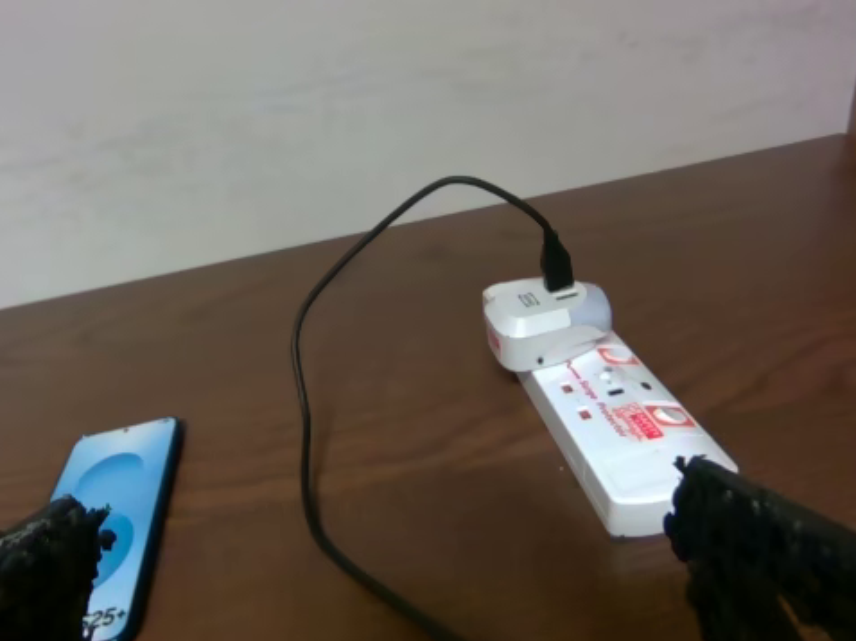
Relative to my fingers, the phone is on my left.
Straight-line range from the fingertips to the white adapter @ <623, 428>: 230 mm.
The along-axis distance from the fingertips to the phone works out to 216 mm.
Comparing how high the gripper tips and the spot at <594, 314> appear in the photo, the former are lower.
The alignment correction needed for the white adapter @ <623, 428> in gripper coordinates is 128 mm right and 95 mm down.
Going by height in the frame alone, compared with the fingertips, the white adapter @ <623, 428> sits higher.
